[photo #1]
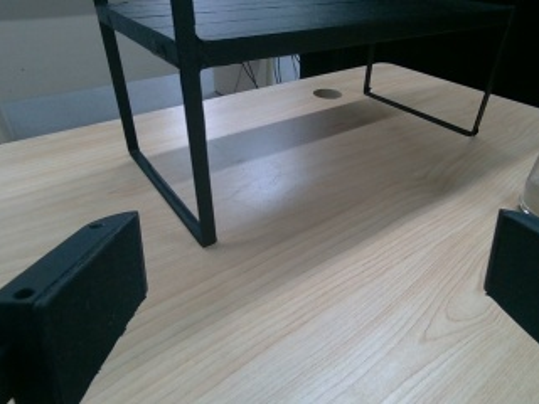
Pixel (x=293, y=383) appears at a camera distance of 9.0 inches.
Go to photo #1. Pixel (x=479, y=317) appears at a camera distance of 10.8 inches.
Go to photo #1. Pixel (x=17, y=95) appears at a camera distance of 54.2 inches.
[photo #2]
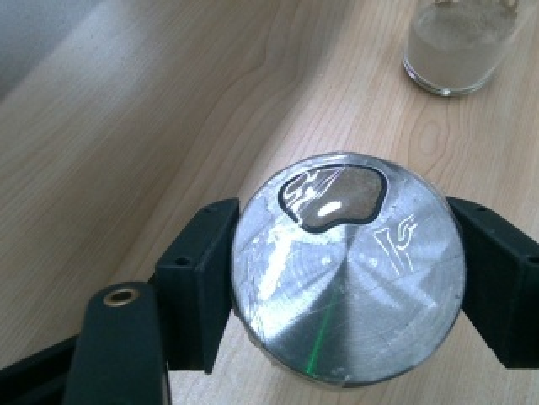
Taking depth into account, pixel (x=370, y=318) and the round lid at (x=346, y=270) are 0.4 inches apart.
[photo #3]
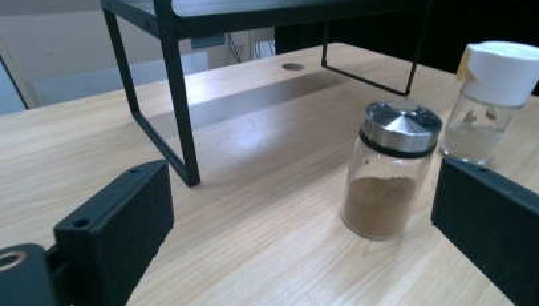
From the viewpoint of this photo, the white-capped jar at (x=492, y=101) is 12.1 inches away.
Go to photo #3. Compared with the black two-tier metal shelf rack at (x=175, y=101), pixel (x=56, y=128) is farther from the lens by 6.7 inches.
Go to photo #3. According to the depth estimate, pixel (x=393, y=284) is 9.1 inches from the camera.
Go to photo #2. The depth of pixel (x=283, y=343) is 3.1 inches.
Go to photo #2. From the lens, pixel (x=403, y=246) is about 3.2 inches away.
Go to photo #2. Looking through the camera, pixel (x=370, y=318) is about 3.0 inches away.
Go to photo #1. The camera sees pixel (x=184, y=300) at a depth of 11.1 inches.
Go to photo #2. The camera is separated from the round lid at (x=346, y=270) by 3.1 inches.
